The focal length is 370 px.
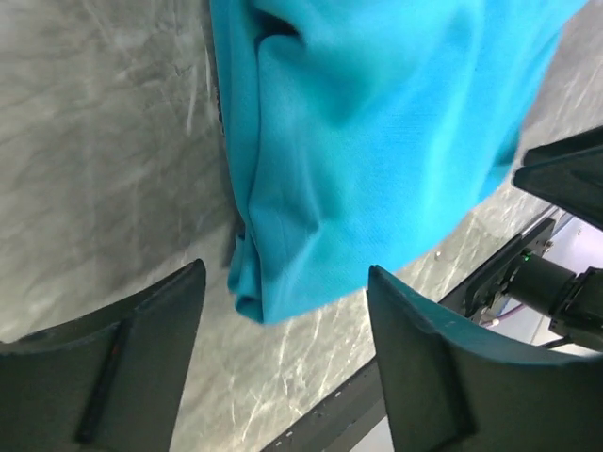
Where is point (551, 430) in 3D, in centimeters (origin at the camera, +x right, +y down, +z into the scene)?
(3.2, 2.6, 4.6)

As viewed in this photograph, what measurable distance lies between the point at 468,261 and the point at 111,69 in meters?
0.367

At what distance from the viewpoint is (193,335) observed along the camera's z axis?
0.444 ft

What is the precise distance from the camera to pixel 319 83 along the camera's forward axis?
132 millimetres

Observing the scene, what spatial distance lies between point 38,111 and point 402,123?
139mm

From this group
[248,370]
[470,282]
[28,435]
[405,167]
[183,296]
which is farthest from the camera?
[470,282]

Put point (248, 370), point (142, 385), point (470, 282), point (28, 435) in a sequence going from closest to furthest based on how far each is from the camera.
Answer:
point (28, 435), point (142, 385), point (248, 370), point (470, 282)

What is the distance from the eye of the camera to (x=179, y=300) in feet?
0.393

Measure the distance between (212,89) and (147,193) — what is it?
0.047 meters

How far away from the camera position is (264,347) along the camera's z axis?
227 millimetres

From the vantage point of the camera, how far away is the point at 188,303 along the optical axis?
13.0 cm

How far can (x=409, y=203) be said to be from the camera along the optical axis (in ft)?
0.640

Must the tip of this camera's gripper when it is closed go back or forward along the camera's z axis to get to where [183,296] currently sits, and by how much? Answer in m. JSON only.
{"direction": "back", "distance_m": 0.027}

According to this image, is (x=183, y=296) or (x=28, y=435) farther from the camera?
(x=183, y=296)

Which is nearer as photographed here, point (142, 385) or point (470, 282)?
point (142, 385)

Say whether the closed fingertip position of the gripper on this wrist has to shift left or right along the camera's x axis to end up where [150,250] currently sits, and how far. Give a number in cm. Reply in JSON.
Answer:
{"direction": "left", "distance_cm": 5.6}

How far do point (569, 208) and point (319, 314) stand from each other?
17.9cm

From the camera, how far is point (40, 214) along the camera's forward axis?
12.1 cm

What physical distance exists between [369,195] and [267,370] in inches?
5.38

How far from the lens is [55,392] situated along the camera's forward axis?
61 millimetres

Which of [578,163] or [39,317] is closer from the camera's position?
[39,317]

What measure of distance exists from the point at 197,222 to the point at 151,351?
7.2 cm

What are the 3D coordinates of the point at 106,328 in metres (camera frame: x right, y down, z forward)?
(-0.043, 0.022, 0.081)

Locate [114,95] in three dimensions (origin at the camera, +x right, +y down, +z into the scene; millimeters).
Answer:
(-61, -44, 120)

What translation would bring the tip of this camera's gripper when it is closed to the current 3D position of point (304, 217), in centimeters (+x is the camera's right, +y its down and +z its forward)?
(0.8, -2.2, 0.6)

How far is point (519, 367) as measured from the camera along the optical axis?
46 mm

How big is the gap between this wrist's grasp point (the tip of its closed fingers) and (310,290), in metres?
0.034
